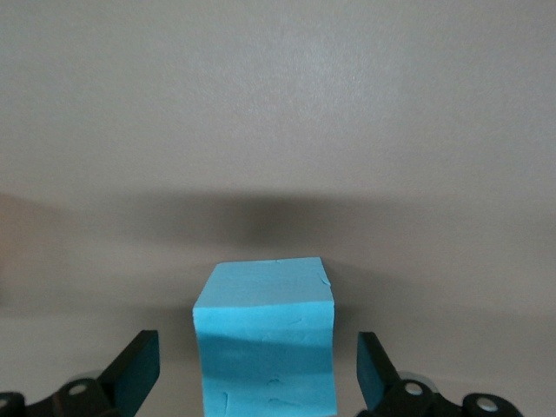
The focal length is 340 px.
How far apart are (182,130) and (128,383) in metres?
0.126

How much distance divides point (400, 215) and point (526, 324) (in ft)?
0.361

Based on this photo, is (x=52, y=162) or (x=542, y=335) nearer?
(x=52, y=162)

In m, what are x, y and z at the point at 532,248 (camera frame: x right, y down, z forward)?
(0.151, 0.021, 0.200)

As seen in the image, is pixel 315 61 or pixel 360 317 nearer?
pixel 315 61

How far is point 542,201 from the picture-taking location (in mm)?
194

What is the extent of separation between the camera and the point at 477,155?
0.619 ft

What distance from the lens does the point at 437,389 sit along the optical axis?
21.9cm

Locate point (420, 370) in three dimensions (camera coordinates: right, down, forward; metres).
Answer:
(0.091, 0.102, 0.216)

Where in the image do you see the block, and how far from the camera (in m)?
[265,343], 0.145 m

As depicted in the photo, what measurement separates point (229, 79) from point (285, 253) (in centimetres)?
10.2

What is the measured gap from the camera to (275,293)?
0.156 metres

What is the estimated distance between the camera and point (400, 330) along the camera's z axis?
21.0 cm

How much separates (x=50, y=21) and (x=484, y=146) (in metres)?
0.243

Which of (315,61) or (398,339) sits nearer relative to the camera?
(315,61)

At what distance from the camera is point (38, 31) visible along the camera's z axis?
0.176m

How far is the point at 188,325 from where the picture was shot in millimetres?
210

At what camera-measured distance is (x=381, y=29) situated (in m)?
0.176
